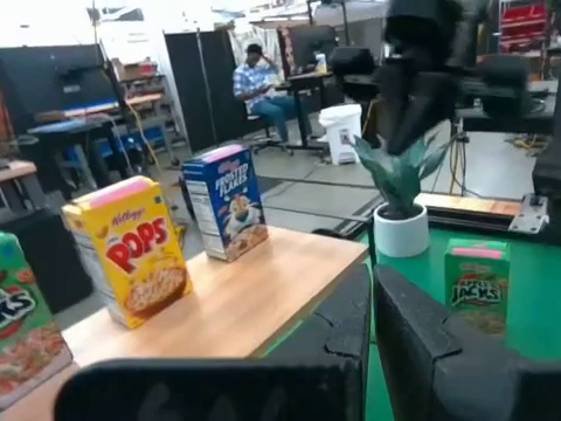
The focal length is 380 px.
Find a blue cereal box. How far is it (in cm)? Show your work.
Position in the image: (217, 173)
Endpoints: (213, 150), (240, 256)
Span in pixels = √((240 − 213)² + (256 − 150)²) = 109 px
True span ≈ 12.9 cm
Depth = focal length × true span ÷ span in pixels = 380 × 12.9 ÷ 109 = 45.0 cm
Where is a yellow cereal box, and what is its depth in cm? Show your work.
Position in the image: (118, 220)
Endpoints: (106, 187), (155, 312)
Span in pixels = √((155 − 106)² + (312 − 187)²) = 134 px
True span ≈ 12.8 cm
Depth = focal length × true span ÷ span in pixels = 380 × 12.8 ÷ 134 = 36.3 cm
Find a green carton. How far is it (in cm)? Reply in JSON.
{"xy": [14, 352], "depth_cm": 28.5}
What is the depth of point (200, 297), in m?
0.39
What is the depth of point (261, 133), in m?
6.24
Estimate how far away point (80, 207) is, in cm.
31.4
